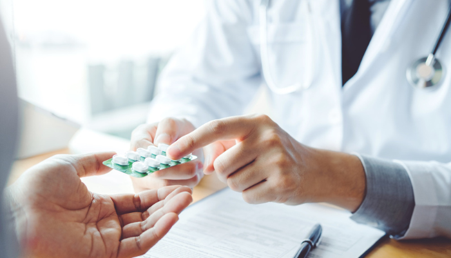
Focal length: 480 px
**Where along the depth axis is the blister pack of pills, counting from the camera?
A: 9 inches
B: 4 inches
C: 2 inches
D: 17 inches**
D: 17 inches

